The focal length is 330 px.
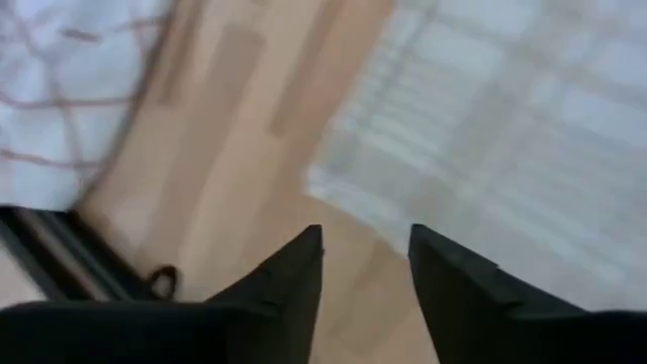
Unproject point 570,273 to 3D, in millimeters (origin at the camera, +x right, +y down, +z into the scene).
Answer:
(118, 43, 156)

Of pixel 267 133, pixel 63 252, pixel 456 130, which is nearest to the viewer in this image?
pixel 456 130

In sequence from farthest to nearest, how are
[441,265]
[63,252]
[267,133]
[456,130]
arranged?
[63,252], [267,133], [456,130], [441,265]

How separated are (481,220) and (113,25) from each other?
0.974 feet

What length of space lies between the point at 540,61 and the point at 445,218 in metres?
0.092

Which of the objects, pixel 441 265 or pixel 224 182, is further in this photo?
pixel 224 182

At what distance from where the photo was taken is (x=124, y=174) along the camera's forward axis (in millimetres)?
283

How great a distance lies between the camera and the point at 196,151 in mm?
250

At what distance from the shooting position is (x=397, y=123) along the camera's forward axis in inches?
7.47

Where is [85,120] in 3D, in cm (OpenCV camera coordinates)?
(-19.4, -5.2, 26.1)

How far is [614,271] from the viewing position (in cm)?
15.0

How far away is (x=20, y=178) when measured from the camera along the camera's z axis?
0.277 meters

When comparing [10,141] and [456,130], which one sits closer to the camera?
[456,130]

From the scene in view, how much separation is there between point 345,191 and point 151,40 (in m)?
0.204

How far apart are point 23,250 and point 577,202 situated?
44.8 centimetres

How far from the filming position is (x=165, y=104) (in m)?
0.264

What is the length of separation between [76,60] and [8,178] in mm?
126

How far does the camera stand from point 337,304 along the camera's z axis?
204 millimetres

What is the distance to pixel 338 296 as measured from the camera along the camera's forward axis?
0.204 m

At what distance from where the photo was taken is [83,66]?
247mm

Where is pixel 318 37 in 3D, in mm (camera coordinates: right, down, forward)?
(-5, -95, 210)

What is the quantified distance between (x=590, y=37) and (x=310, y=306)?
0.586 feet

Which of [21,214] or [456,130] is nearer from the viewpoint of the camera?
[456,130]
